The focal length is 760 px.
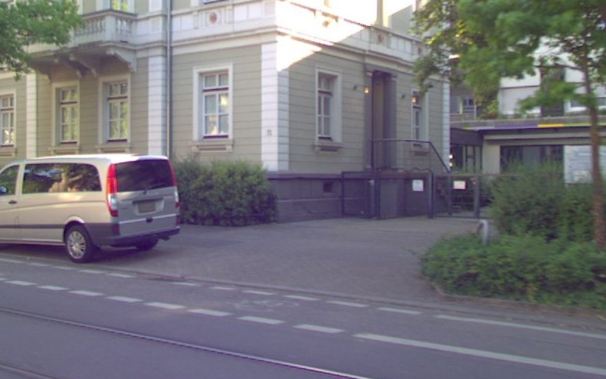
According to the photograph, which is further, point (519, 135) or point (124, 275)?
point (519, 135)

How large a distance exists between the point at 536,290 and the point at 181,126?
43.6ft

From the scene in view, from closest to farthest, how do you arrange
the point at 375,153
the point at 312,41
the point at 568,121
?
the point at 312,41, the point at 375,153, the point at 568,121

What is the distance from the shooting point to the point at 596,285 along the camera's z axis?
962cm

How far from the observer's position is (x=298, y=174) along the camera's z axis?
2013cm

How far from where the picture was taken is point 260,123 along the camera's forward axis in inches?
773

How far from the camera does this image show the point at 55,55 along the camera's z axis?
22.0 meters

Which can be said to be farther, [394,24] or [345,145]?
[394,24]

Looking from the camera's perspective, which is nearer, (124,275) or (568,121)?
(124,275)

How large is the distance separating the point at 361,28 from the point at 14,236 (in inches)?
497

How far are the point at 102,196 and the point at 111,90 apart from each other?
10461 millimetres

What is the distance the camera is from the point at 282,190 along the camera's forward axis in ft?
63.8

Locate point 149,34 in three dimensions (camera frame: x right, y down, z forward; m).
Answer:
(-4.39, -4.28, 21.31)

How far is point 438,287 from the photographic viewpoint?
421 inches

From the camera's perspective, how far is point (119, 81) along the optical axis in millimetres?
22079

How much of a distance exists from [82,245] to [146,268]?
134 cm

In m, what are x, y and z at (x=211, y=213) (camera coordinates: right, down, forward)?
(-2.23, 0.56, 18.40)

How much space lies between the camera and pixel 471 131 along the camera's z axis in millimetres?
38777

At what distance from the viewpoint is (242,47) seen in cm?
1987

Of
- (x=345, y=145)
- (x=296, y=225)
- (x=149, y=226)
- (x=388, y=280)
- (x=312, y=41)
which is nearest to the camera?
(x=388, y=280)

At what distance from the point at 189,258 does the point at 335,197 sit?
869 centimetres

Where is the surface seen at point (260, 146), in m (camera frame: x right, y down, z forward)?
(-1.13, -1.07, 19.65)

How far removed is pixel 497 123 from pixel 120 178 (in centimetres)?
2795
